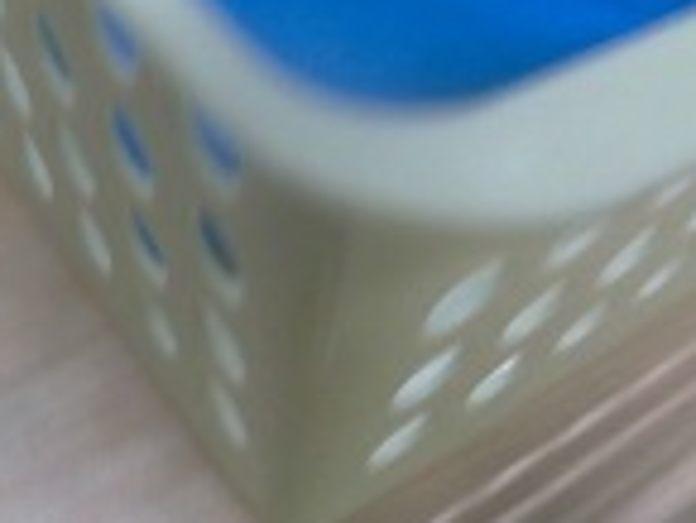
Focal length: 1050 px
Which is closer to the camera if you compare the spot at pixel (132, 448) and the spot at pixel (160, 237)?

spot at pixel (160, 237)

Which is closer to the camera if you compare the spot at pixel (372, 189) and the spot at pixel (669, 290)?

spot at pixel (372, 189)

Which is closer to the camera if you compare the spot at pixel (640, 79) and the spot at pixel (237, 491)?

spot at pixel (640, 79)

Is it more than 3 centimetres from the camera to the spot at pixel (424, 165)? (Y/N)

Y

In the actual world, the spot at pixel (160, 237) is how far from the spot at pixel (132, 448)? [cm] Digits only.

3.8

